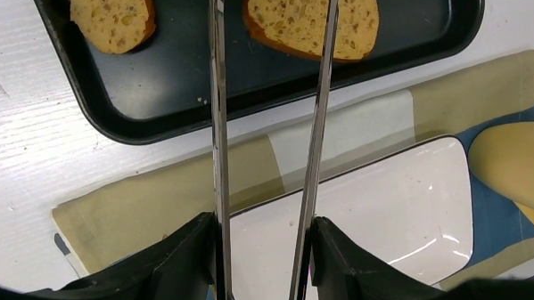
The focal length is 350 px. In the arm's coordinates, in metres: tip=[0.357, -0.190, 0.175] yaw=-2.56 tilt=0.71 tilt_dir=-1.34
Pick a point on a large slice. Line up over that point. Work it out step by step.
Large slice: pixel (112, 12)
Where the gripper would land: (218, 164)
Gap right in the picture ~ -0.068 m
Gap up in the picture ~ 0.107 m
Picture right, in the arm's axes = (cos(yaw), sin(yaw)) = (cos(-2.56), sin(-2.56)) = (-0.836, -0.549)
Picture up, in the arm's axes = (-sin(yaw), cos(yaw)) = (0.549, -0.836)
Move = gap right * picture right + gap up * picture up = -0.068 * (-0.836, -0.549) + 0.107 * (0.549, -0.836) = (0.116, -0.052) m
New position = tip + move = (0.357, -0.190) + (0.116, -0.052) = (0.473, -0.242) m
Distance to move = sqrt(0.116**2 + (-0.052)**2) = 0.127 m
Lined up to begin with (within 0.02 m)? 0.127 >= 0.02, so no
